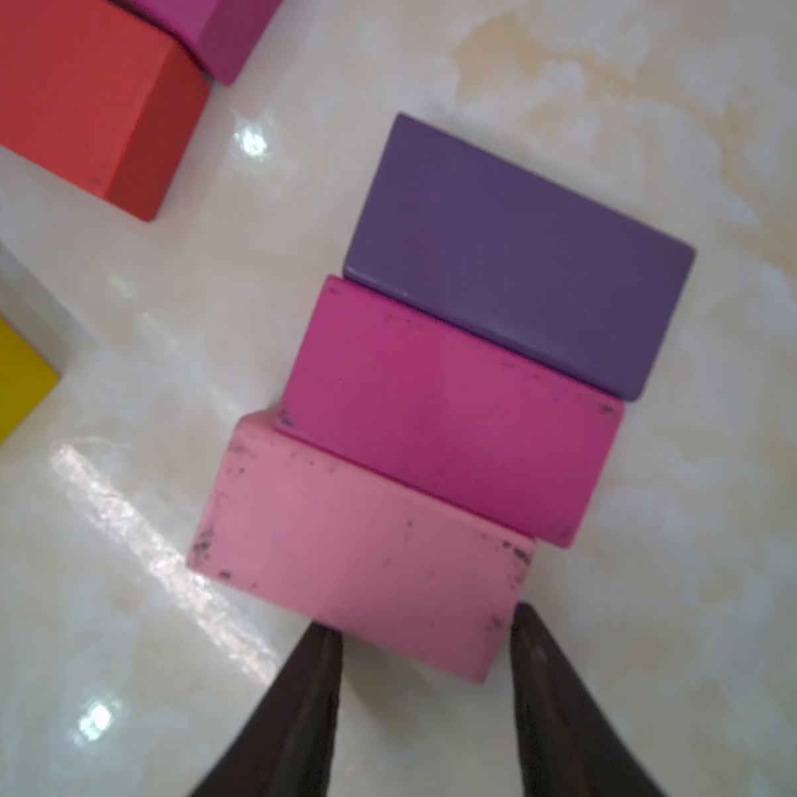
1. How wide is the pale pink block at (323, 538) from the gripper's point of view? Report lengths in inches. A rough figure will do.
1
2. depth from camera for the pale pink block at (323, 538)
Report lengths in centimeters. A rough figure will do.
8
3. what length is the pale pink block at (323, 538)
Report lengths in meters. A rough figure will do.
0.06
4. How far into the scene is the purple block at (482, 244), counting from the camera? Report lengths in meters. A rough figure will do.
0.08
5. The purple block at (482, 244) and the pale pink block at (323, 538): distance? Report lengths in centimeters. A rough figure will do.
6
